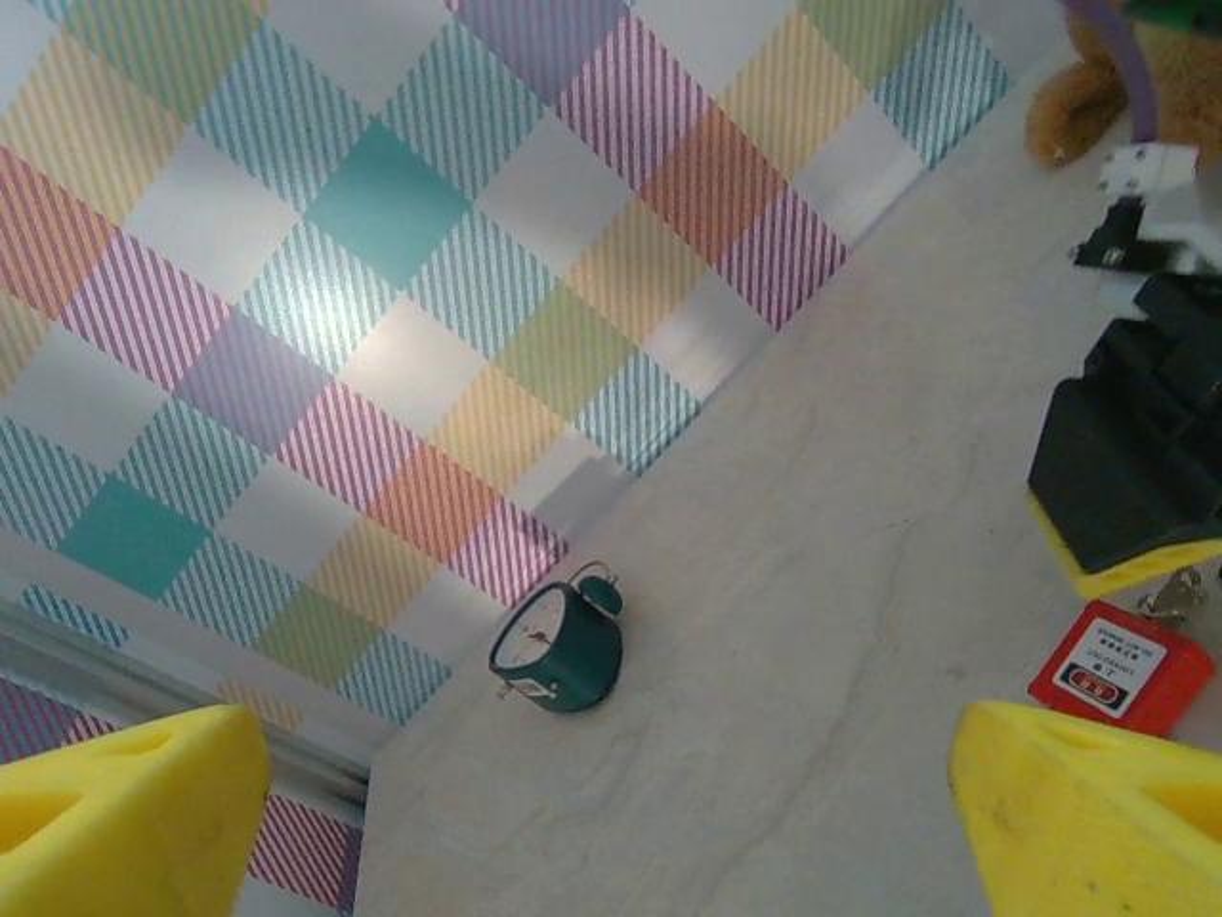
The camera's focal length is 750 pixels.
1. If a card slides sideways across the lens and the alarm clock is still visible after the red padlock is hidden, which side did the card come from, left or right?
Right.
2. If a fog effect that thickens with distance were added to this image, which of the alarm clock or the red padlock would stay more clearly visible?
The red padlock.
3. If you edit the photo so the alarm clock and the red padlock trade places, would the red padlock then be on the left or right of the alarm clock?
Left.
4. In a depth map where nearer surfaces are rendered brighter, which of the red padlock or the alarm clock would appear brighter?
The red padlock.
